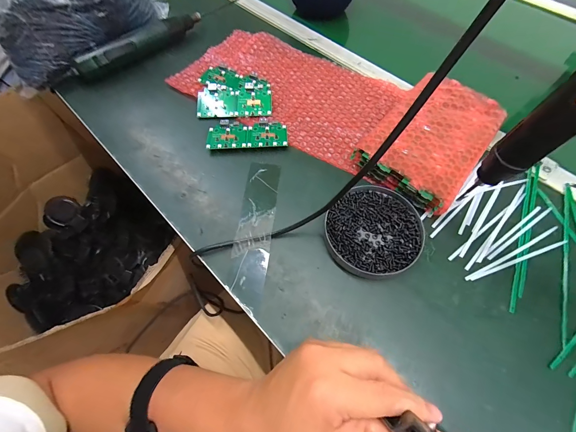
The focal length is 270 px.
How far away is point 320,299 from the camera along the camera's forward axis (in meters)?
0.302

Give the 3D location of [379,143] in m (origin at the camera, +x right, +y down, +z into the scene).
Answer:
(0.119, -0.094, 0.354)

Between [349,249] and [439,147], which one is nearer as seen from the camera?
[349,249]

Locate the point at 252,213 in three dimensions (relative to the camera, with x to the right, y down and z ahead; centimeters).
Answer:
(-4.6, -0.4, 35.3)

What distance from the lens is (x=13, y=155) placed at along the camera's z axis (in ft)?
2.145

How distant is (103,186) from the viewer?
778 millimetres

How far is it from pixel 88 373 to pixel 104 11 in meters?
0.515

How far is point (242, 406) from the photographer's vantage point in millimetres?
214

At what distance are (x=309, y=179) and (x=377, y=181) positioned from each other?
91 mm

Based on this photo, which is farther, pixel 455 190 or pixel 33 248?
pixel 33 248

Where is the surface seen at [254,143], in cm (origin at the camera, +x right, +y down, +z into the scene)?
(-4.9, -10.4, 39.4)

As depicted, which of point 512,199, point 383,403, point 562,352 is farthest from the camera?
point 512,199

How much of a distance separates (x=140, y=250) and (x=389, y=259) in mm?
831

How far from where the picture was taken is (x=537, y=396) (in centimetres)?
26.2

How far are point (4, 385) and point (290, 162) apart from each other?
15.11 inches

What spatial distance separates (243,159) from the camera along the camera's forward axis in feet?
1.300

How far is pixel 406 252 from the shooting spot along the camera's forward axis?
0.308 metres

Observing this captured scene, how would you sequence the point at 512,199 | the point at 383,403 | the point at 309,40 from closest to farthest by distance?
1. the point at 383,403
2. the point at 512,199
3. the point at 309,40

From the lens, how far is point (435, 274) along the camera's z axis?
31.3 cm

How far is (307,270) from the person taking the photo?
1.046 ft

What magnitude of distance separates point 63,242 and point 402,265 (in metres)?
0.883

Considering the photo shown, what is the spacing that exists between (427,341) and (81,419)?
342 millimetres
